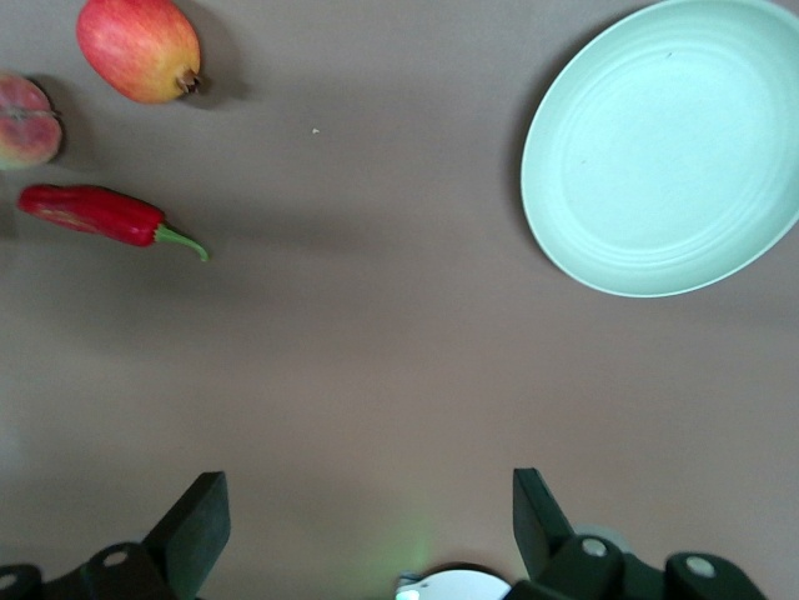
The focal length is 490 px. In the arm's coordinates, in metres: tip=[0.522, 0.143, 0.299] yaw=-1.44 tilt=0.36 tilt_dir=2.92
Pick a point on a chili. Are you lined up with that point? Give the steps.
Chili: at (93, 213)
Where the gripper would land: (429, 222)
Gap right in the image ≈ -0.296 m
Gap up in the image ≈ 0.012 m
Image right, in the arm's axes = (cos(yaw), sin(yaw)) = (cos(-1.44), sin(-1.44)) = (0.130, -0.991)
Image up, in the arm's axes = (-sin(yaw), cos(yaw)) = (0.991, 0.130)
Move = gap right × image right + gap up × image up = -0.296 × (0.130, -0.991) + 0.012 × (0.991, 0.130) = (-0.027, 0.295) m
New position = tip + move = (0.522, 0.143) + (-0.027, 0.295) = (0.495, 0.438) m
Length of the move = √((-0.027)² + 0.295²) = 0.296 m
Lined up (within 0.02 m)? 0.296 ≥ 0.02, so no
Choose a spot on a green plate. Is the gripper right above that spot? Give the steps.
Green plate: at (667, 144)
Where the gripper would land: (429, 222)
Gap right in the image ≈ 0.186 m
Gap up in the image ≈ 0.069 m
Image right, in the arm's axes = (cos(yaw), sin(yaw)) = (cos(-1.44), sin(-1.44)) = (0.130, -0.991)
Image up, in the arm's axes = (-sin(yaw), cos(yaw)) = (0.991, 0.130)
Move = gap right × image right + gap up × image up = 0.186 × (0.130, -0.991) + 0.069 × (0.991, 0.130) = (0.093, -0.175) m
New position = tip + move = (0.522, 0.143) + (0.093, -0.175) = (0.615, -0.032) m
Length of the move = √(0.093² + (-0.175)²) = 0.198 m
Lined up (within 0.02 m)? 0.198 ≥ 0.02, so no
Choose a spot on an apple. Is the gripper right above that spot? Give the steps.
Apple: at (139, 46)
Where the gripper would land: (429, 222)
Gap right in the image ≈ -0.200 m
Gap up in the image ≈ 0.140 m
Image right, in the arm's axes = (cos(yaw), sin(yaw)) = (cos(-1.44), sin(-1.44)) = (0.130, -0.991)
Image up, in the arm's axes = (-sin(yaw), cos(yaw)) = (0.991, 0.130)
Move = gap right × image right + gap up × image up = -0.200 × (0.130, -0.991) + 0.140 × (0.991, 0.130) = (0.113, 0.216) m
New position = tip + move = (0.522, 0.143) + (0.113, 0.216) = (0.635, 0.359) m
Length of the move = √(0.113² + 0.216²) = 0.244 m
Lined up (within 0.02 m)? 0.244 ≥ 0.02, so no
